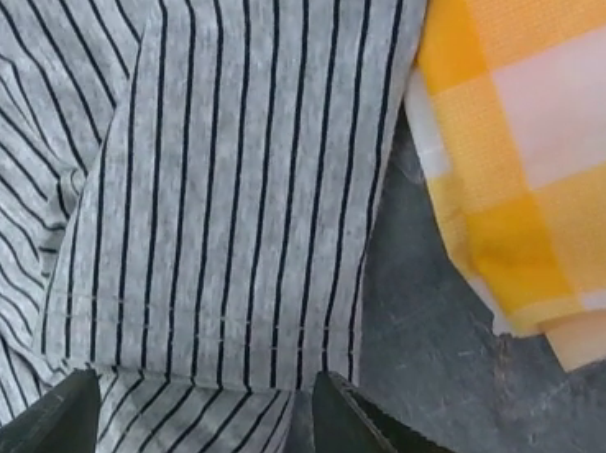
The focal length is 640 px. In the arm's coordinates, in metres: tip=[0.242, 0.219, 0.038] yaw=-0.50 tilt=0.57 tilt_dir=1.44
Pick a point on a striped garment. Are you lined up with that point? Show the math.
Striped garment: pixel (13, 146)
Going straight down, the gripper lands at: (212, 373)
Gap right in the picture ≈ -0.054 m
Gap up in the picture ≈ 0.051 m
Picture right, in the arm's axes = (cos(yaw), sin(yaw)) = (cos(-0.50), sin(-0.50)) = (0.878, -0.479)
Picture up, in the arm's axes = (-sin(yaw), cos(yaw)) = (0.479, 0.878)
Move = gap right · picture right + gap up · picture up = -0.054 · (0.878, -0.479) + 0.051 · (0.479, 0.878) = (-0.023, 0.071) m
Target = tip + move = (0.242, 0.219) + (-0.023, 0.071) = (0.219, 0.290) m
Length of the move = √((-0.023)² + 0.071²) = 0.075 m
Lined up (within 0.02 m)? 0.075 ≥ 0.02, so no
